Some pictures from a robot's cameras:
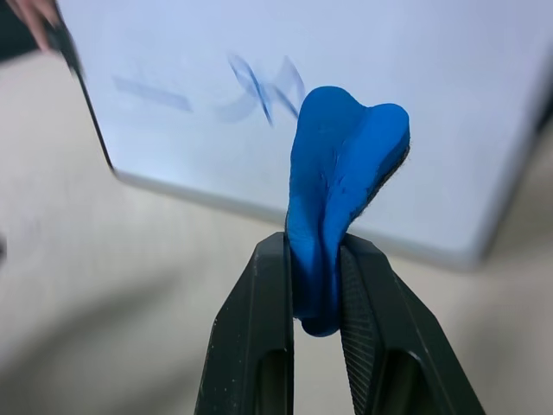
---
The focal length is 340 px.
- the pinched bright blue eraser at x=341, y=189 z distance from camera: 93 millimeters
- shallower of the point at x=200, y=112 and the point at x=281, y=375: The point at x=281, y=375
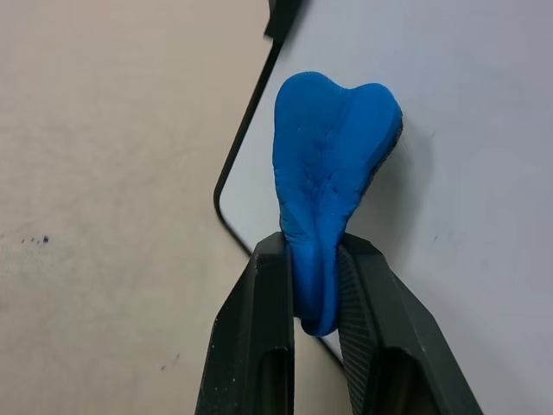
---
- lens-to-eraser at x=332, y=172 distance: 95 millimeters
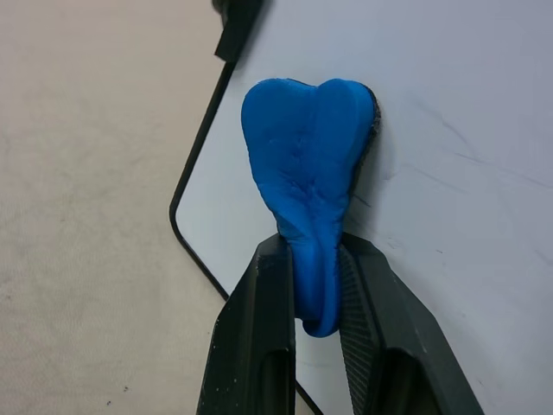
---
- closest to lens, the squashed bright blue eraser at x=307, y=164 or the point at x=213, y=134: The squashed bright blue eraser at x=307, y=164
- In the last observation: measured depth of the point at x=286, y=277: 73 millimeters
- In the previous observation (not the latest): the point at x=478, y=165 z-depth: 93 millimeters
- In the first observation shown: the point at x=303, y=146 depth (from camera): 100 millimeters
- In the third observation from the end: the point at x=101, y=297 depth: 223 millimeters
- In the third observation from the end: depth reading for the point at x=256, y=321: 63 millimeters
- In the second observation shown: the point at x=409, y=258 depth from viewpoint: 104 millimeters
